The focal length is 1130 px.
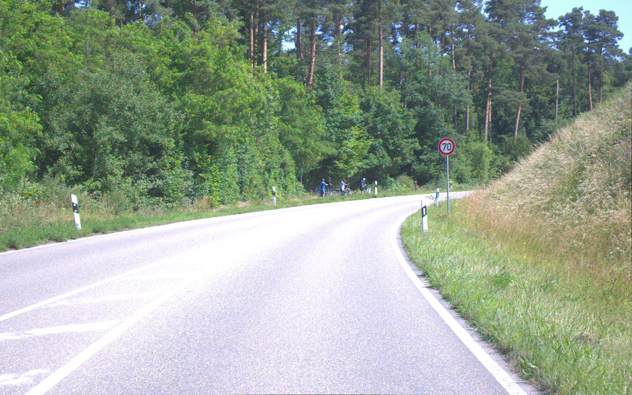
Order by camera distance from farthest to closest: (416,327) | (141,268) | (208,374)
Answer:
(141,268), (416,327), (208,374)

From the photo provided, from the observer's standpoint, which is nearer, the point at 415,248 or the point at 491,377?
the point at 491,377

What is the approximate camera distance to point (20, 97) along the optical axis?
138ft

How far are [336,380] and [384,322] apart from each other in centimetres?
361

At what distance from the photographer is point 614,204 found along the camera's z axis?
2531cm

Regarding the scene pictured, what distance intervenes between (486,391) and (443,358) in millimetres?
1450

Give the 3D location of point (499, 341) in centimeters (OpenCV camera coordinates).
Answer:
(172, 137, 1047)

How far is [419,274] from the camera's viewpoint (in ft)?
60.2

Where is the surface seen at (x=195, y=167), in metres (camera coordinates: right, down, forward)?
(-5.68, -1.23, 54.05)

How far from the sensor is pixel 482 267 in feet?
56.6

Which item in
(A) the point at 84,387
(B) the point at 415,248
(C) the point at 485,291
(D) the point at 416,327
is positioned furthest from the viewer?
(B) the point at 415,248

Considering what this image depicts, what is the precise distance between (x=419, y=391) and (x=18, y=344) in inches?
159

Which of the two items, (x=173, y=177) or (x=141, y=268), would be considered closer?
(x=141, y=268)

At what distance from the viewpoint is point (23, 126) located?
37.2m

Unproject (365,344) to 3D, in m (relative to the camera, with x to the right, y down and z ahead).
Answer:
(0.48, 1.39, 10.47)

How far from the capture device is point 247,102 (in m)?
56.1

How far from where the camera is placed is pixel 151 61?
48.8 metres

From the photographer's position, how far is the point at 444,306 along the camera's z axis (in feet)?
45.0

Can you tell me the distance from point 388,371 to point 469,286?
18.0ft

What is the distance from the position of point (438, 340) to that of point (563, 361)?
2.45 m

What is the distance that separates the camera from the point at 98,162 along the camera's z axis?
45878 millimetres

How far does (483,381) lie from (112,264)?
38.3 feet

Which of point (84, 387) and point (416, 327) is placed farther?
point (416, 327)
